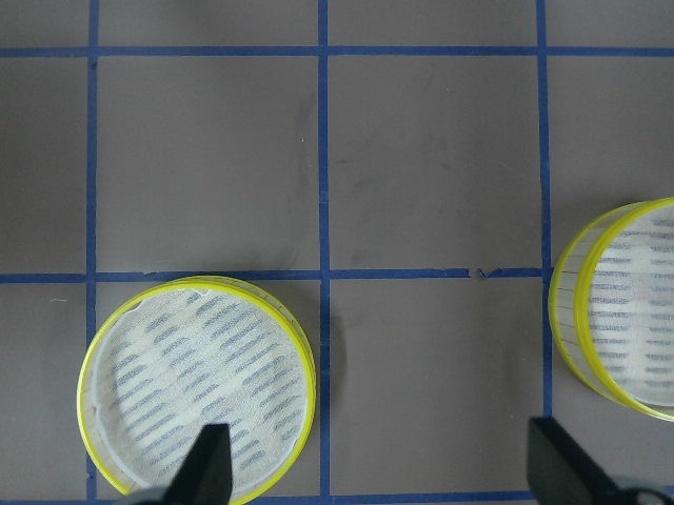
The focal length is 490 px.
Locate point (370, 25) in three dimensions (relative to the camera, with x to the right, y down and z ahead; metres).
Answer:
(0.029, -0.239, 0.519)

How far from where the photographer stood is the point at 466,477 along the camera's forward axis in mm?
519

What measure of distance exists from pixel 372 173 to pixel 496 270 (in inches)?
6.68

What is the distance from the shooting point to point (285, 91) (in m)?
0.516

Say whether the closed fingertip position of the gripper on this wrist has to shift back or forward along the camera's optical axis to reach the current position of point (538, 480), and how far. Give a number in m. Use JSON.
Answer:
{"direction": "back", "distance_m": 0.022}

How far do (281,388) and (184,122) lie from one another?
29.4cm

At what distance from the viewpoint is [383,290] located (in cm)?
51.7

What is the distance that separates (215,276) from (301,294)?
9.2 centimetres

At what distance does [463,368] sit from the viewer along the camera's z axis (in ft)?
1.706

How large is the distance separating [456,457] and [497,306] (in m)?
0.167

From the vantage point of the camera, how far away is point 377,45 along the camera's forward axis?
51.9 cm

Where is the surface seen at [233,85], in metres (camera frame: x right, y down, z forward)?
(-0.116, -0.173, 0.514)

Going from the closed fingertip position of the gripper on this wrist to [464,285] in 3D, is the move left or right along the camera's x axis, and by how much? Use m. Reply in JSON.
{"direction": "right", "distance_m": 0.119}

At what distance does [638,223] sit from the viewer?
1.639ft

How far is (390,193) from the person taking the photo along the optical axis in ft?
1.701

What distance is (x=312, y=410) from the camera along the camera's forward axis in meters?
0.453

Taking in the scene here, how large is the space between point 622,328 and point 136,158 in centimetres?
53.5

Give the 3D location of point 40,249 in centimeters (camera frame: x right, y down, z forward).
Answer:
(-31.6, 0.1, 50.6)

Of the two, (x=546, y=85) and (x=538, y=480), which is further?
(x=546, y=85)

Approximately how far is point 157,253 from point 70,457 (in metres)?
0.232

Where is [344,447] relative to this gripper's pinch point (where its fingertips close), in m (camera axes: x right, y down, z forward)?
(-0.009, 0.150, 0.355)

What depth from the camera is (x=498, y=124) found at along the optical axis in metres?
0.523

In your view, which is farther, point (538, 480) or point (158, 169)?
point (158, 169)

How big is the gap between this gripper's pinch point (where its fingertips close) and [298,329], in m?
0.332
